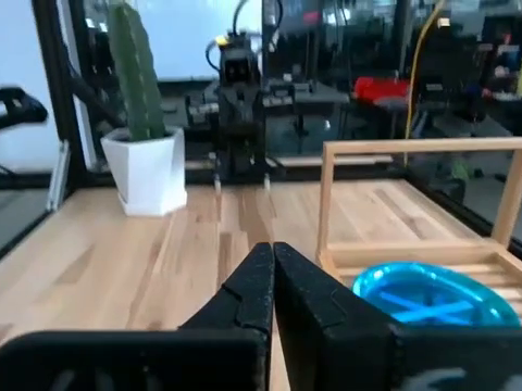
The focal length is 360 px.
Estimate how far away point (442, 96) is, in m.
2.23
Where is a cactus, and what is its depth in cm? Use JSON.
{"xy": [133, 59], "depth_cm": 56.4}
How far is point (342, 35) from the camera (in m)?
3.48
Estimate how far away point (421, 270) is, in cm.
43.3
